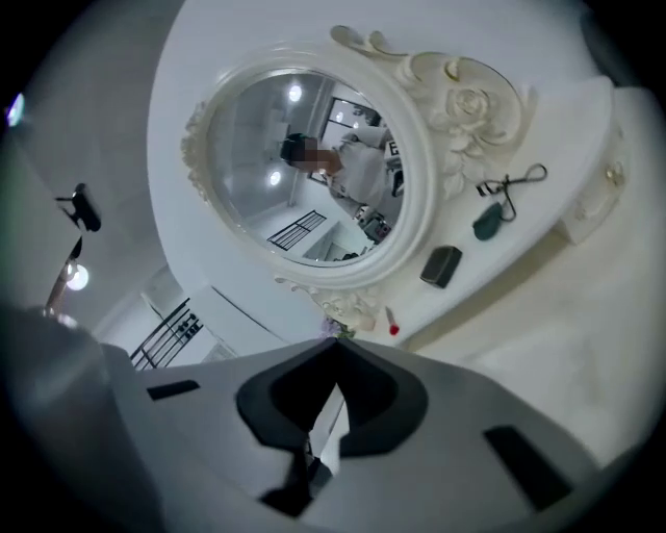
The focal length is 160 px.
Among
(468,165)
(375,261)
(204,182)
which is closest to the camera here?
(468,165)

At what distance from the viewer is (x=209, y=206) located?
1.334ft

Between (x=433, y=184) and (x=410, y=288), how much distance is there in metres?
0.20

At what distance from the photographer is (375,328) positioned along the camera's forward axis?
0.38 m

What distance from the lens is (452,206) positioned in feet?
0.69

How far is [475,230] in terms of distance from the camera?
179mm

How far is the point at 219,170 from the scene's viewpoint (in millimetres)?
379

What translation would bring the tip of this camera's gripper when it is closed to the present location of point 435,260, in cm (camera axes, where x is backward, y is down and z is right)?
(-12.9, -5.7, 17.3)

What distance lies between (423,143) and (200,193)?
0.59 m

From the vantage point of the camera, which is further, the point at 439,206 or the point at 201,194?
the point at 201,194

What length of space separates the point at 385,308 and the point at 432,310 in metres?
0.17

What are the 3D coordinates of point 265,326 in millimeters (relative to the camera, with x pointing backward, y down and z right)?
(-997, 443, -486)

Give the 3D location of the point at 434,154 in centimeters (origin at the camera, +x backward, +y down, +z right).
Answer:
(-17.1, -15.1, 13.8)

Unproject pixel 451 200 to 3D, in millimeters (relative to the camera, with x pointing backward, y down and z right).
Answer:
(-205, -99, 182)

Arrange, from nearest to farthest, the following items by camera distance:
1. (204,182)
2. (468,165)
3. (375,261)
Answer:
(468,165) < (375,261) < (204,182)

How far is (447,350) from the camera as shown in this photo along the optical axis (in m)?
0.22

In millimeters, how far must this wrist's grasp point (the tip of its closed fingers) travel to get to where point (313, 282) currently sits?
319

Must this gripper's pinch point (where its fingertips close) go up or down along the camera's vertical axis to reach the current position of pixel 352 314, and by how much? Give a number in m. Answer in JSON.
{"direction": "down", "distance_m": 0.098}

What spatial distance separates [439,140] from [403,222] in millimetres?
138

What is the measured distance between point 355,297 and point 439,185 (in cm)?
31.1

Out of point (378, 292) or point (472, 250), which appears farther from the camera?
point (378, 292)

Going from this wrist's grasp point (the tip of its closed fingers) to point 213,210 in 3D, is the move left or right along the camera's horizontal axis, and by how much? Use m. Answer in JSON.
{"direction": "left", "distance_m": 0.383}

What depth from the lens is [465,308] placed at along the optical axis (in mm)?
236

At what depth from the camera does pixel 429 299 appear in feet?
0.75

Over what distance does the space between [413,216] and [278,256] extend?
1.249 feet

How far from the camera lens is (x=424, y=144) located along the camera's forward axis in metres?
0.17
